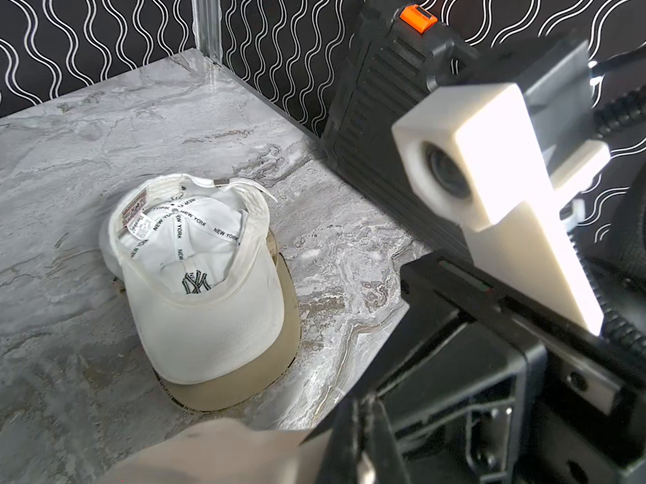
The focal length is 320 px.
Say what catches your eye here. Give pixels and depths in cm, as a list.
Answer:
- New York cap (198, 283): 43.9 cm

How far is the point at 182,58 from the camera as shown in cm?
68.3

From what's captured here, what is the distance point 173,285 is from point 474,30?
1.618 ft

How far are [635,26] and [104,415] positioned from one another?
68.1 centimetres

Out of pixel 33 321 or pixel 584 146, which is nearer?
pixel 584 146

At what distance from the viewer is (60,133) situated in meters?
0.53

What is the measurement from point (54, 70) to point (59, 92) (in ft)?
0.11

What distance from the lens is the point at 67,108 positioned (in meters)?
0.56

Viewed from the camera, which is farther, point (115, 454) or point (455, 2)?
point (455, 2)

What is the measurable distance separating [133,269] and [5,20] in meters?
0.39

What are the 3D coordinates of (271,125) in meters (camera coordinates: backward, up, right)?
(-0.643, 0.212, -0.096)

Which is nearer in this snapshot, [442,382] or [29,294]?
[442,382]

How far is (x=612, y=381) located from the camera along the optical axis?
0.298 ft

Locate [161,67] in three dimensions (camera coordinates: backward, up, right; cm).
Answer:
(-65.4, 30.9, -30.0)

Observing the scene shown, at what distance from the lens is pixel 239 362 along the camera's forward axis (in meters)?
0.40

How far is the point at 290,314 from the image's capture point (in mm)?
425

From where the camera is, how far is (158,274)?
42.0 centimetres

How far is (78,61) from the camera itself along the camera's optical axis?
581 mm
